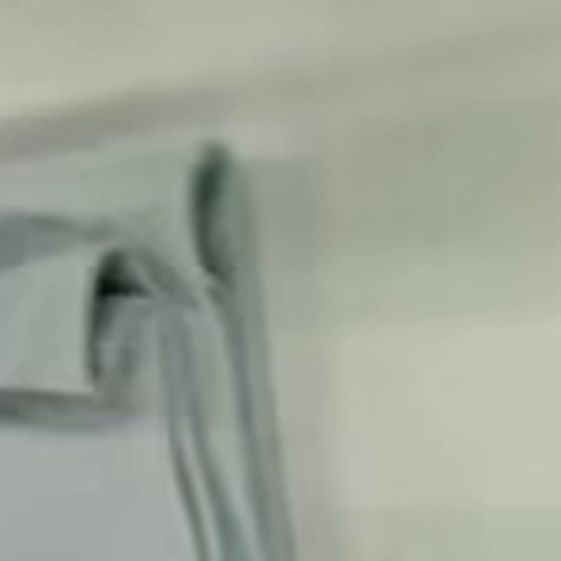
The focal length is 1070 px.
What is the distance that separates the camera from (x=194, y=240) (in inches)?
9.00

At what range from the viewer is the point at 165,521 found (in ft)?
0.839

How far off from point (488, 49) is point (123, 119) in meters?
0.077

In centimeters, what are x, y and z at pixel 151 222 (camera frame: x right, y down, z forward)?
(-2.8, -1.3, 23.2)

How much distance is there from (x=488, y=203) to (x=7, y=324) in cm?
12.1

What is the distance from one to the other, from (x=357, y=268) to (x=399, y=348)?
18 mm

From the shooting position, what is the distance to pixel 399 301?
213 millimetres

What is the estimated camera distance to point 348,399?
0.730 feet

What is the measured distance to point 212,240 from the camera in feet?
0.746

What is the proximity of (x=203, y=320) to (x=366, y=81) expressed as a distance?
0.063 meters

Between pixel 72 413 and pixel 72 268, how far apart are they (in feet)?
0.126

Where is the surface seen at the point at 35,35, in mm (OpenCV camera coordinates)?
(-53, -53, 233)

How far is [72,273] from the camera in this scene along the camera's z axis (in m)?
0.245

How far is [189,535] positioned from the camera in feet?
0.831

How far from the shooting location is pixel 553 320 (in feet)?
0.658

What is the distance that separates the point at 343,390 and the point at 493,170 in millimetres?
54

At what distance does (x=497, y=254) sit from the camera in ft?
0.662

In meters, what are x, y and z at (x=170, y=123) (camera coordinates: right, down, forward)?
(-0.023, -0.032, 0.224)
